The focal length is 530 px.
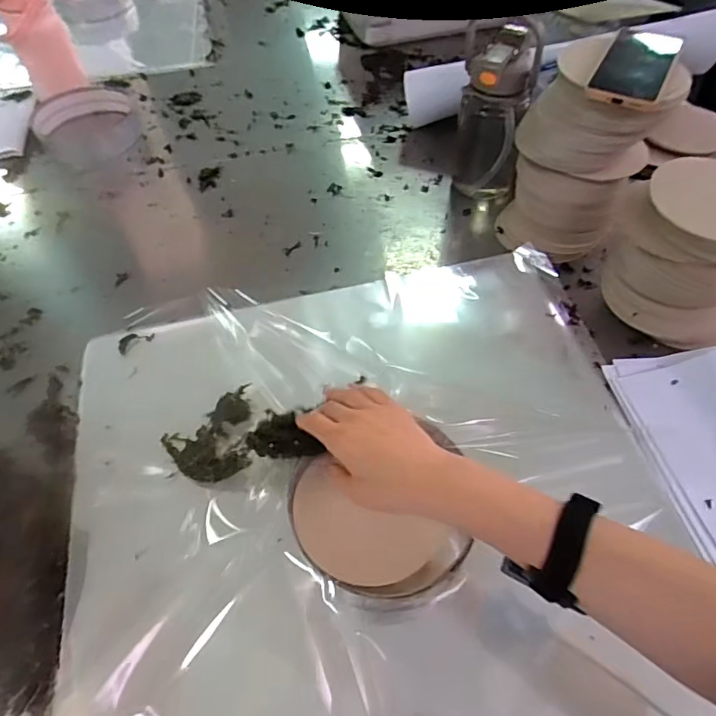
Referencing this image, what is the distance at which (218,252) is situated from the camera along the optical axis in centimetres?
77.0

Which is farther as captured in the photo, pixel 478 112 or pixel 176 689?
pixel 478 112

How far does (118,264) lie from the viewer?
75.6 cm

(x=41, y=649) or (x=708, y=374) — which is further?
(x=708, y=374)

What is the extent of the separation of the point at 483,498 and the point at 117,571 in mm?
354

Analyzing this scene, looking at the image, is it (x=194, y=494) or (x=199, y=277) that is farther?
(x=199, y=277)

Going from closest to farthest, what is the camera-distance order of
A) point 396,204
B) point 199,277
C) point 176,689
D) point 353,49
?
point 176,689
point 199,277
point 396,204
point 353,49

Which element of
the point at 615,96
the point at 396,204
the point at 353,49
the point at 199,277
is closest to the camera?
the point at 615,96

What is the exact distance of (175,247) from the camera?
77.4cm

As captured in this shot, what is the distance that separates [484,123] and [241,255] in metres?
0.400

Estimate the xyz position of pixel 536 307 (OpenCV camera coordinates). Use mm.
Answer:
(234, -66, 690)

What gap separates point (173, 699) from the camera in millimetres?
438

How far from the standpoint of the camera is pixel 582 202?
2.264 ft

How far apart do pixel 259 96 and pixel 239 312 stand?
0.581 meters

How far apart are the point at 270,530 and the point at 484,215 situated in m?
0.589

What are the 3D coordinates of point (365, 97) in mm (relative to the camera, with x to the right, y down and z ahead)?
(14, -508, 1025)

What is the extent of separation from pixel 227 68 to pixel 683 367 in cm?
102.3

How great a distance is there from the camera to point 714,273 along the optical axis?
0.564m

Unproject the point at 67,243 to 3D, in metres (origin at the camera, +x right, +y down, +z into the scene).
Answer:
(-0.437, -0.173, 0.790)

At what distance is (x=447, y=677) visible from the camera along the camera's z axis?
0.488 m

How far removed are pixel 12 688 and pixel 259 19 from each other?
1.326m

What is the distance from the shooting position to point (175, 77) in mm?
1082

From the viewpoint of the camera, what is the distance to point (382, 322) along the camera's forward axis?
0.677 m
